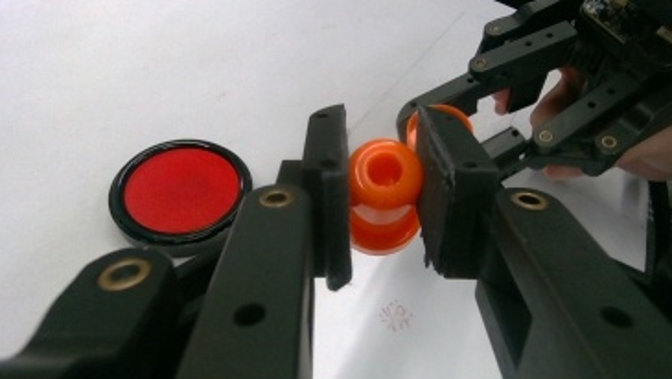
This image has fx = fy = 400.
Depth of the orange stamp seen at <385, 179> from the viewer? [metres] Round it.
0.10 m.
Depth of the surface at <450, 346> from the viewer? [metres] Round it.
0.19 m.
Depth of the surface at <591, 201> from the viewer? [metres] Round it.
0.26 m.
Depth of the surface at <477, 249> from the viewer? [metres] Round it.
0.08 m.
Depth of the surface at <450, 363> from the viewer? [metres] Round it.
0.18 m.
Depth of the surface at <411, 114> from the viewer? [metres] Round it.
0.17 m.
